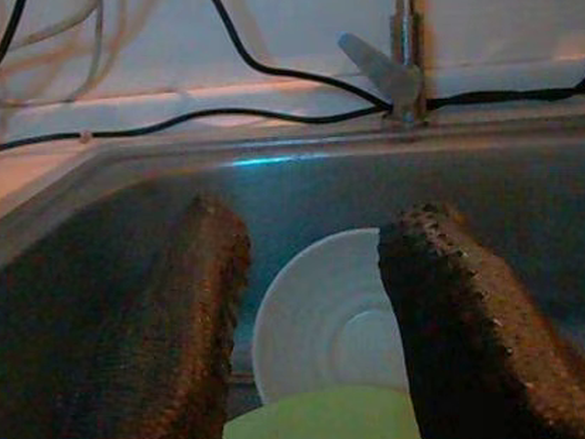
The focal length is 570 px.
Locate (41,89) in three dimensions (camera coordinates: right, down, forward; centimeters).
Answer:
(-25.0, -12.9, 54.1)

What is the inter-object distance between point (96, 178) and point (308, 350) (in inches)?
8.37

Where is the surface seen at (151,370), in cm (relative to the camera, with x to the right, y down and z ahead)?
(-1.5, 1.6, 6.1)

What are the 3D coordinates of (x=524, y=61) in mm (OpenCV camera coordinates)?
(205, -140, 488)

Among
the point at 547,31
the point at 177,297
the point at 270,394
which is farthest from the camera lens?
the point at 547,31

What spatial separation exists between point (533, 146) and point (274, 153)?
0.200 meters

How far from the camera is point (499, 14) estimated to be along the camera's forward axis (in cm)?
47.4

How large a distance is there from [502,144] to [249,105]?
8.85 inches

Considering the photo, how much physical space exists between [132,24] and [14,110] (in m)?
0.154

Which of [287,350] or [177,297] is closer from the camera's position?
[177,297]

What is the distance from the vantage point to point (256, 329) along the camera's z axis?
42.6 centimetres

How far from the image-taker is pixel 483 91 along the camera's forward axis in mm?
498

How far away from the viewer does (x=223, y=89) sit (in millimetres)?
520

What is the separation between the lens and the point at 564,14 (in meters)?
0.467

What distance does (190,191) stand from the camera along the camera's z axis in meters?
0.450

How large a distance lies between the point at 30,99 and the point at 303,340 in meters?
0.361

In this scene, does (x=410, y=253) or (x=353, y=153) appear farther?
(x=353, y=153)

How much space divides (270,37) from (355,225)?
188 millimetres

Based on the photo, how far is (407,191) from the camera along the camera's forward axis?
0.450m

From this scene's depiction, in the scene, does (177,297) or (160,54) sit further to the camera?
(160,54)

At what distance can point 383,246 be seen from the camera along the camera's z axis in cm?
10.2

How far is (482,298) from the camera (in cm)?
7.1

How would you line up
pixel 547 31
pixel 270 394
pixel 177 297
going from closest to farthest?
pixel 177 297
pixel 270 394
pixel 547 31
